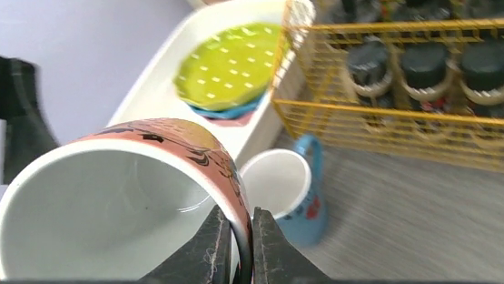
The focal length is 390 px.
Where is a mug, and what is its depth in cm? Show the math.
Position in the image: (281, 178)
Endpoints: (277, 149), (304, 246)
Size in pixels = sqrt((304 - 277)^2 + (246 - 149)^2) = 101 px
True size ≈ 10.9 cm
Distance = focal length * true size / size in pixels = 390 * 10.9 / 101 = 42.1 cm
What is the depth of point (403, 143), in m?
0.460
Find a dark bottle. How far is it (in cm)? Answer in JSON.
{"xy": [369, 74], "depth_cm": 36.8}
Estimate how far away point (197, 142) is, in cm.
14.2
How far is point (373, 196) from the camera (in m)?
0.450
